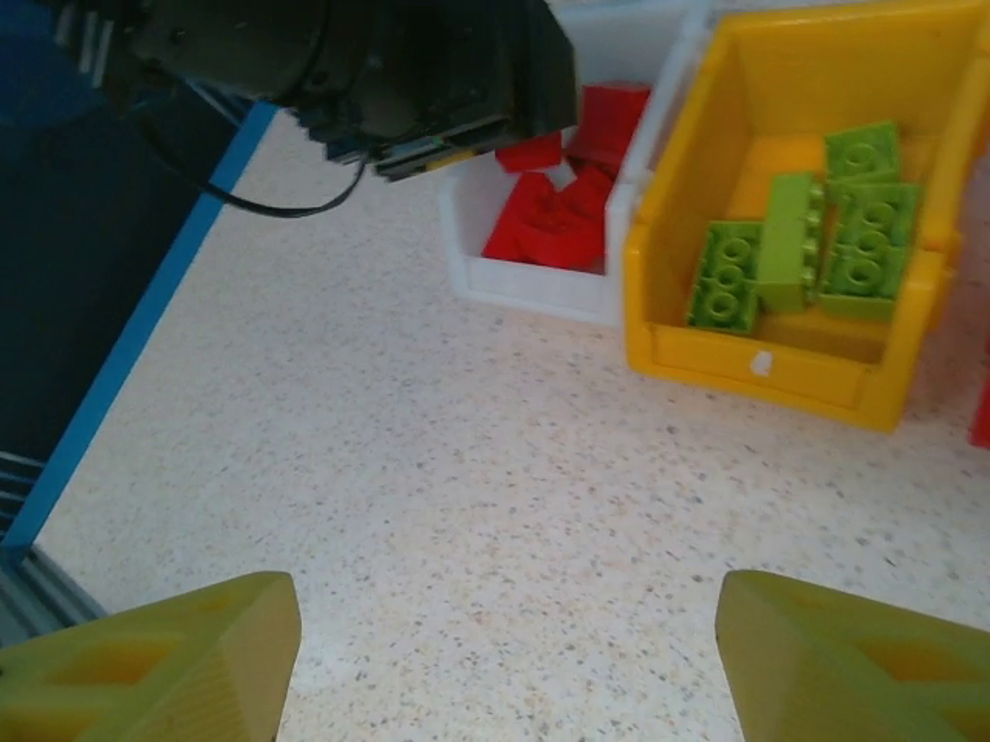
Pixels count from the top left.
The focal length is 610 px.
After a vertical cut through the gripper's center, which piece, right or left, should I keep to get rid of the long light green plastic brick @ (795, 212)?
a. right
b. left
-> b
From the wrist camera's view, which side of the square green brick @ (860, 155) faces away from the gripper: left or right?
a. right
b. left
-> a
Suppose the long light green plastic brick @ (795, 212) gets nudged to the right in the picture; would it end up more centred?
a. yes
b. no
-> b
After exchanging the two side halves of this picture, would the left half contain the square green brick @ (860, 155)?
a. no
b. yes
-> b
